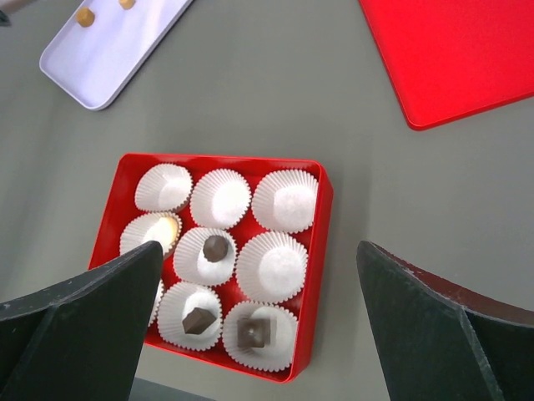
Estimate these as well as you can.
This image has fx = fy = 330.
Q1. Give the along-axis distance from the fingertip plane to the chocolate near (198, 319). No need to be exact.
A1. Around 2 in to go.

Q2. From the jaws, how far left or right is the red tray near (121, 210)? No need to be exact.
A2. Around 7 in left.

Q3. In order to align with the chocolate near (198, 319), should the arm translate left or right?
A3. Left for the chocolate near (198, 319).

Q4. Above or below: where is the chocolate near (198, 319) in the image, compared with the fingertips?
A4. The chocolate near (198, 319) appears below the fingertips in the image.

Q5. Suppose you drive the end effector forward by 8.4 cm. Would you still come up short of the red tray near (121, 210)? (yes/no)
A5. yes

